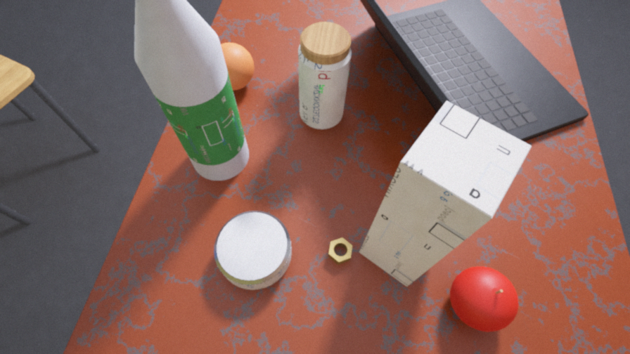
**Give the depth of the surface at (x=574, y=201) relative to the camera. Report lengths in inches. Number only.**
18.2

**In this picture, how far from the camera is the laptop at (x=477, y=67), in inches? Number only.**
21.9

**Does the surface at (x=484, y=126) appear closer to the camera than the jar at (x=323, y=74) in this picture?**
Yes.

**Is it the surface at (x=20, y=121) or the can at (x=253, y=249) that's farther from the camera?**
surface at (x=20, y=121)

